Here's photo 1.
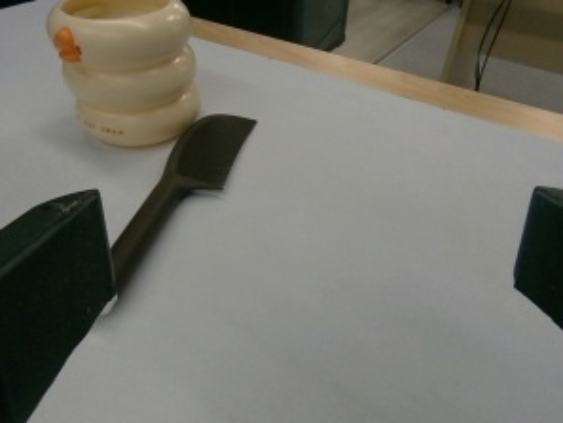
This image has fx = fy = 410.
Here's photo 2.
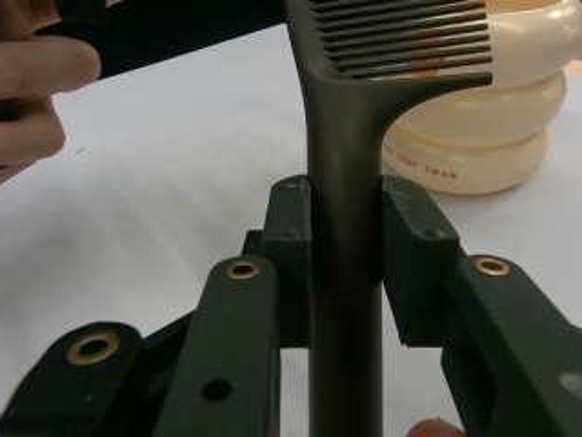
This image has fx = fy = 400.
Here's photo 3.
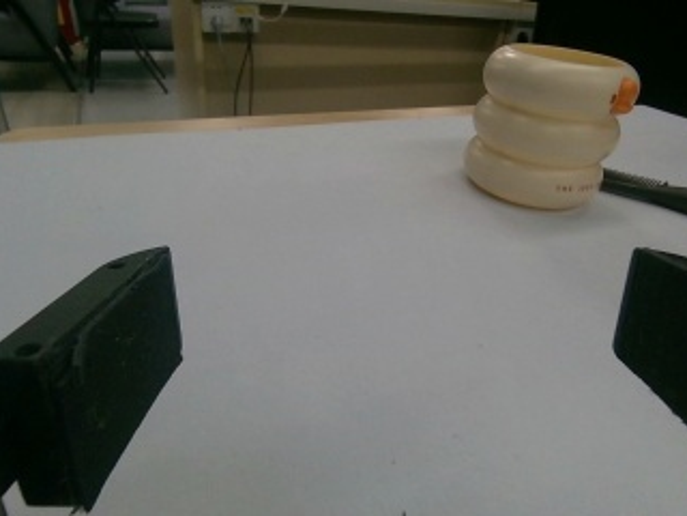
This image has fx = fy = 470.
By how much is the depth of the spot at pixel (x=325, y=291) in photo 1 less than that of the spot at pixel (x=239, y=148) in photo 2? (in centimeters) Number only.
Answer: 6.7
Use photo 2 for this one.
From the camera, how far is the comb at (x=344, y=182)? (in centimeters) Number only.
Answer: 9.1
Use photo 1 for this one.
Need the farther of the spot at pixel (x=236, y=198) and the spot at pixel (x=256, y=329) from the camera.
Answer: spot at pixel (x=236, y=198)
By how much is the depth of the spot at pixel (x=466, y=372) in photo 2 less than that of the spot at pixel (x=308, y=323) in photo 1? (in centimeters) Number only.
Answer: 15.9
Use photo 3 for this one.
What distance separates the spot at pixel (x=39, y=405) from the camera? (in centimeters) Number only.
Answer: 5.8
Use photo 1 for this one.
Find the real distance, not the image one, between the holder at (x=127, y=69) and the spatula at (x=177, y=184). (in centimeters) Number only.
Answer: 9.3
